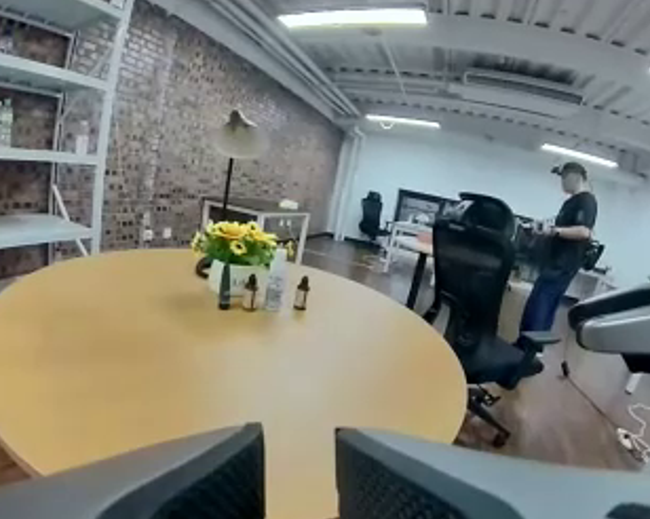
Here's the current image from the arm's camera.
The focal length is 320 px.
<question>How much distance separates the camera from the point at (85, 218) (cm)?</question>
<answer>approximately 205.8 cm</answer>
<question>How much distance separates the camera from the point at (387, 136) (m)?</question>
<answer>approximately 5.721 m</answer>
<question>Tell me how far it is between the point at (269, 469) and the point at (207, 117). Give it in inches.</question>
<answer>approximately 133.6 in</answer>
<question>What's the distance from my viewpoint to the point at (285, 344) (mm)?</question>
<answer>approximately 580 mm</answer>
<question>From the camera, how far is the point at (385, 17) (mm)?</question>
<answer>approximately 2010 mm</answer>
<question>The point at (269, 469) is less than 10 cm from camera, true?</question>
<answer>no</answer>
